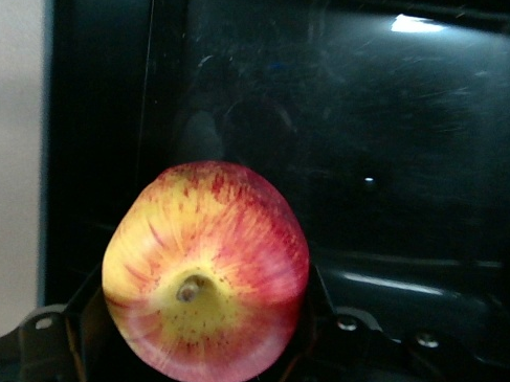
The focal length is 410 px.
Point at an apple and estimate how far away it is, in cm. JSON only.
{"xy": [204, 266], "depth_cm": 12.1}
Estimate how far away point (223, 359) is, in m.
0.12
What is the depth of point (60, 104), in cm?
17.2
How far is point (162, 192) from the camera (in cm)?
13.0
